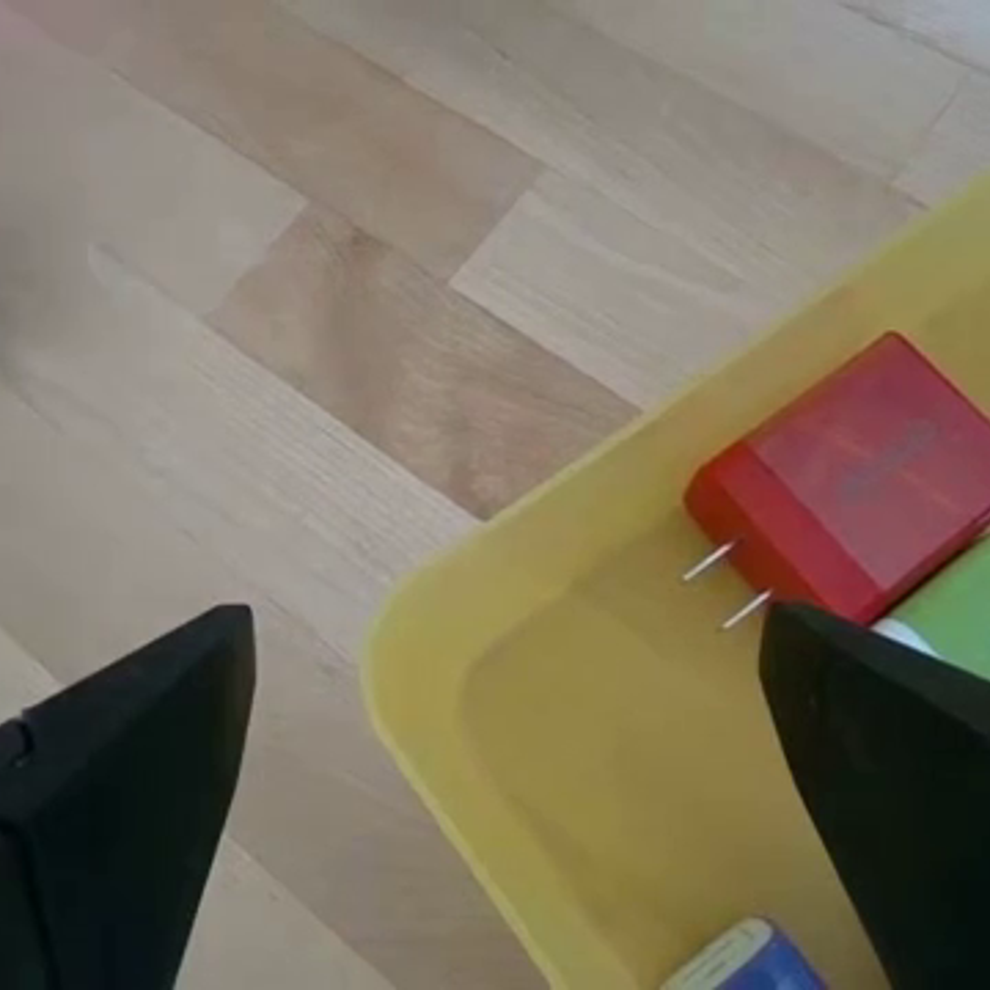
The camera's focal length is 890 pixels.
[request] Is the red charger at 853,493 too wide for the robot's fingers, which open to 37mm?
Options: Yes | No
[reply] Yes
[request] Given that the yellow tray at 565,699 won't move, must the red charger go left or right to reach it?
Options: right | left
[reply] left
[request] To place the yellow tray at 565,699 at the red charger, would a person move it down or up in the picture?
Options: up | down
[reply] up
